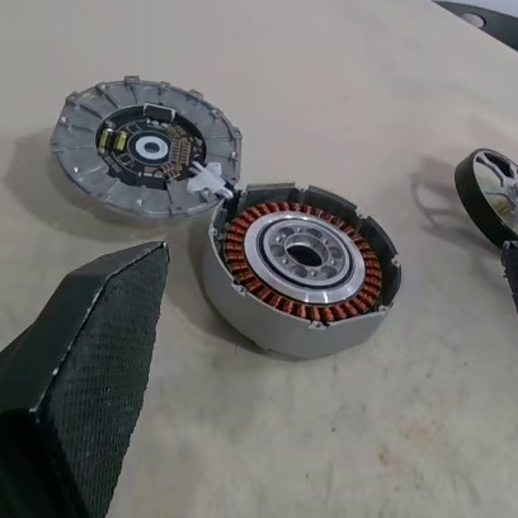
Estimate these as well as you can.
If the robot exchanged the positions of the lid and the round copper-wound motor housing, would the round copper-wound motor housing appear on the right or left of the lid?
Left.
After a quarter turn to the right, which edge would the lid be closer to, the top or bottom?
Top.
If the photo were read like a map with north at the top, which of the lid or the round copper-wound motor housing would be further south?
The round copper-wound motor housing.
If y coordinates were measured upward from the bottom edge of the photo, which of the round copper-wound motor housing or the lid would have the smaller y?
The round copper-wound motor housing.
